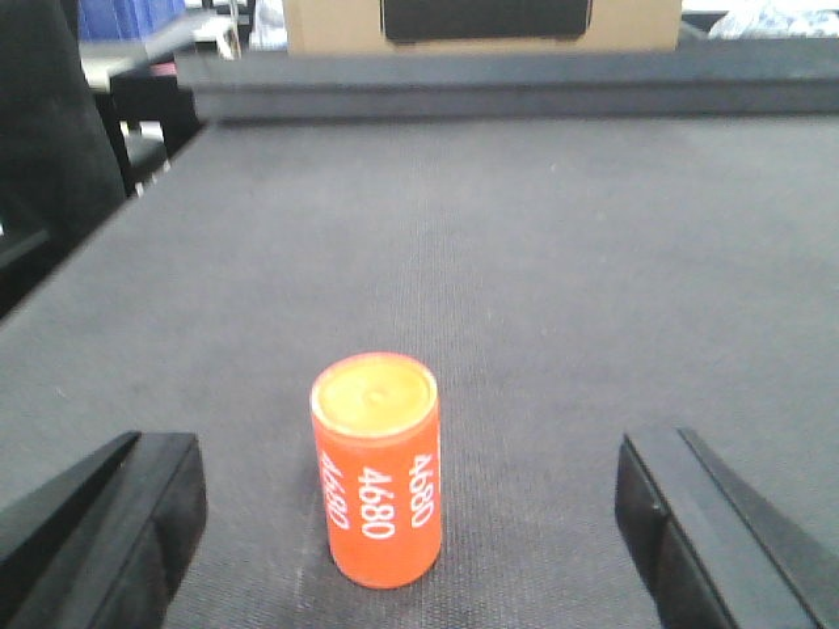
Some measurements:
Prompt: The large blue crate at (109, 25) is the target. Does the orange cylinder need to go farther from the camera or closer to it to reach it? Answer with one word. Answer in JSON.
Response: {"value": "farther"}

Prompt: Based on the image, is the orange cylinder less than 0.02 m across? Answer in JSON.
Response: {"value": false}

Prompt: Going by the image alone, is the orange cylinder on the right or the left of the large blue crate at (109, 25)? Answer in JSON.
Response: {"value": "right"}

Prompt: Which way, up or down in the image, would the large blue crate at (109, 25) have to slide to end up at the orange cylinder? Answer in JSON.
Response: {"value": "down"}

